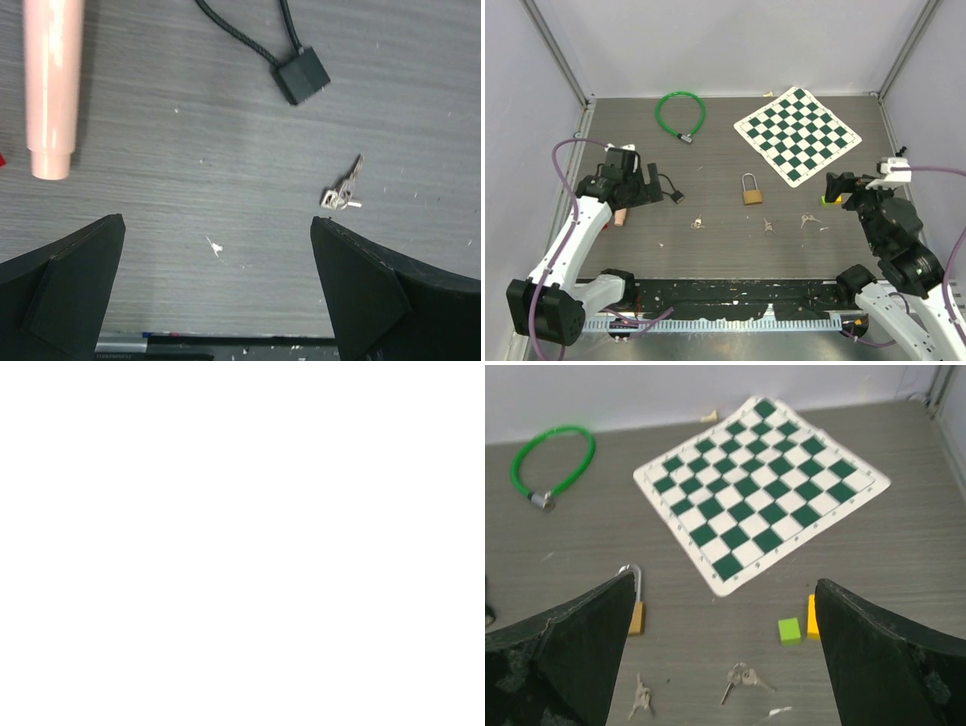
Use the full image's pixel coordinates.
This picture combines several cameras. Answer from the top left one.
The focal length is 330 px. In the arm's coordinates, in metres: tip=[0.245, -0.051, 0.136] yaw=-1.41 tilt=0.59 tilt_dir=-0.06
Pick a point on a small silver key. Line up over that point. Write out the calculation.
Small silver key: pixel (343, 188)
Spot straight below the gripper: (196, 158)
Error right in the picture ≈ 0.134 m
Error up in the picture ≈ -0.032 m
Picture right, in the arm's axes = (cos(yaw), sin(yaw)) = (cos(-1.41), sin(-1.41)) = (0.160, -0.987)
Picture up, in the arm's axes = (-sin(yaw), cos(yaw)) = (0.987, 0.160)
Move = error right · picture right + error up · picture up = 0.134 · (0.160, -0.987) + (-0.032) · (0.987, 0.160) = (-0.010, -0.137) m
New position = tip + move = (0.245, -0.051) + (-0.010, -0.137) = (0.235, -0.188) m
Distance to move = √((-0.010)² + (-0.137)²) = 0.137 m
Lined up before moving (within 0.02 m)? 0.137 ≥ 0.02, so no
